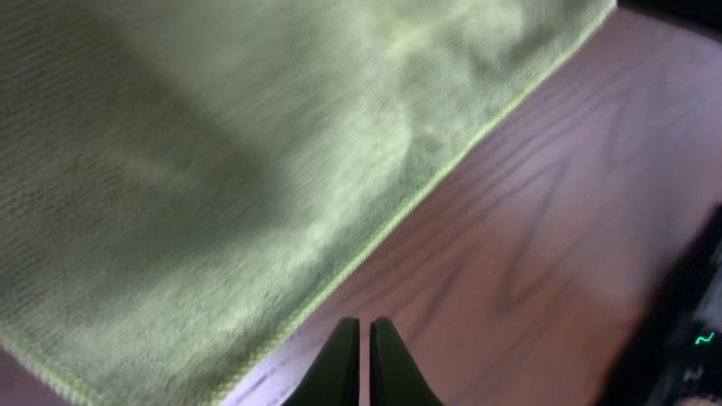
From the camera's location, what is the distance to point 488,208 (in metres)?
0.199

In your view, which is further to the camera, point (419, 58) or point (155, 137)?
point (419, 58)

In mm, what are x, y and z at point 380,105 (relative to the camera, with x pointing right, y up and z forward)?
(7, 38, 147)

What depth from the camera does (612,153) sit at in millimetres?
266

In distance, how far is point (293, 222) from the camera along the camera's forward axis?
134 millimetres

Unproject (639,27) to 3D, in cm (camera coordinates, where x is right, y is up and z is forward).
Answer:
(20.0, 12.6, 26.7)

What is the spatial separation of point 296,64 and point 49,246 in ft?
0.299

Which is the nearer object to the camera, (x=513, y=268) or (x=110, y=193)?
(x=110, y=193)

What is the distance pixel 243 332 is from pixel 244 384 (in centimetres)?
2.2

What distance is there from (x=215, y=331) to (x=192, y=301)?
0.044ft

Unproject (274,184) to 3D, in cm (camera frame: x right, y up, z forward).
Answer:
(-3.0, 0.6, 13.0)

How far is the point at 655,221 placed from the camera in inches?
12.53

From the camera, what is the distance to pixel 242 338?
128mm

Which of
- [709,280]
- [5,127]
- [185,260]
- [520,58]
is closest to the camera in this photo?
[5,127]

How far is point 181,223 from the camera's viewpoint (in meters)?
0.117

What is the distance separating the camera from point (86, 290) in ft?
0.351

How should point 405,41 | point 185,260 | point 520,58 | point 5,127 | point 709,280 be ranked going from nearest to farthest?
point 5,127
point 185,260
point 405,41
point 520,58
point 709,280

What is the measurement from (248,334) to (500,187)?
14.5 cm

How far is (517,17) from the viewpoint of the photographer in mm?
192

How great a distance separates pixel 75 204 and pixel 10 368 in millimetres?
47

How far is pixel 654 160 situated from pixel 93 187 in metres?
0.374

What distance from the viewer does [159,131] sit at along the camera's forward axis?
0.367 ft

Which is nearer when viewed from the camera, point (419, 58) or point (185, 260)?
point (185, 260)
